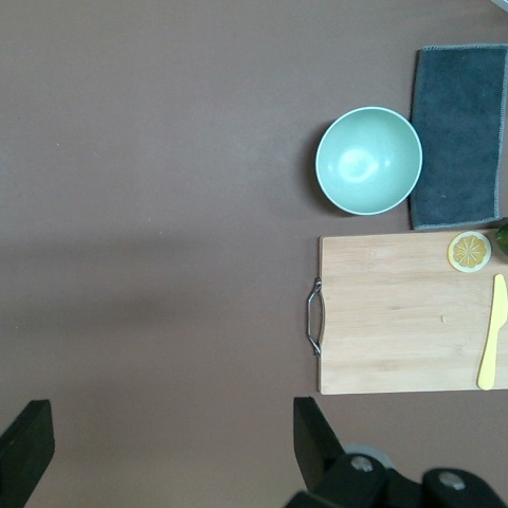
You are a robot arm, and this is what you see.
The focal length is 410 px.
Input: Would you mind estimating how wide the lemon slice near (x=470, y=248) is?
[A] 9.6 inches
[B] 4.7 inches
[C] 19.6 inches
[D] 2.3 inches
Output: D
Input: At what distance from the camera does the grey cloth near (x=460, y=79) appear?
[A] 36.9 inches
[B] 21.3 inches
Output: B
